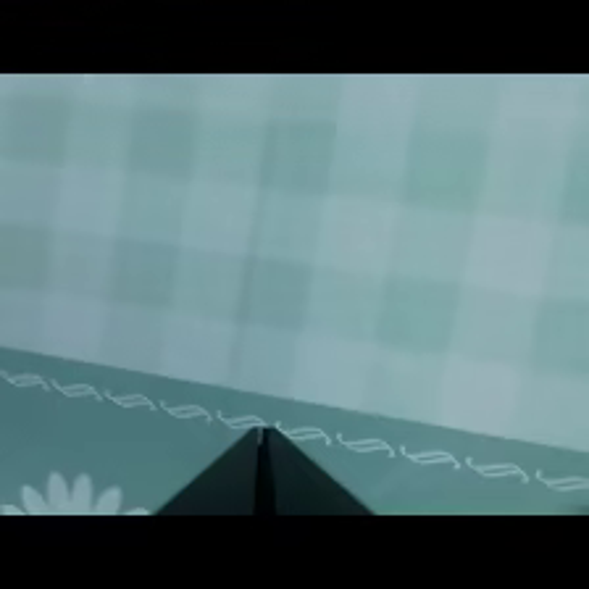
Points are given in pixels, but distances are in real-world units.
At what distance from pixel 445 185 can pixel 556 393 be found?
5.10 inches

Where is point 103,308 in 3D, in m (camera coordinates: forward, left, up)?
(0.385, 0.097, 0.012)

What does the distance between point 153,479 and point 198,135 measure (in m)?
0.217

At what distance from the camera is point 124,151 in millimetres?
375

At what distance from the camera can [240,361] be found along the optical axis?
1.208 ft

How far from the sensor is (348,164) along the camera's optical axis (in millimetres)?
349

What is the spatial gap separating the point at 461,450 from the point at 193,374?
0.539 ft

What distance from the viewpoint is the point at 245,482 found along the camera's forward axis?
150mm

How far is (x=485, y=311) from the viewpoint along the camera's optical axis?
337 mm

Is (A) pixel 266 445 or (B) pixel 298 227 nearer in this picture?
(A) pixel 266 445

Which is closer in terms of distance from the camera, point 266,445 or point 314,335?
point 266,445

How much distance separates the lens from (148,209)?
1.227ft

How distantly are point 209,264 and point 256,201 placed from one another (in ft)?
0.157

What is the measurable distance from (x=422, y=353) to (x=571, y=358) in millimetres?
78

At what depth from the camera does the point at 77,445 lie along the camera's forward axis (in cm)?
39.6

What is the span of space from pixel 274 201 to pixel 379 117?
7.6cm

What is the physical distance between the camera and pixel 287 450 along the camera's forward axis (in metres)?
0.173

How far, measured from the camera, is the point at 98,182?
1.247 feet

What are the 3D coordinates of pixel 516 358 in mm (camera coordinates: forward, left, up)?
(334, -145, -18)

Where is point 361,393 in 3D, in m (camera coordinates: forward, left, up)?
(0.353, -0.062, -0.039)
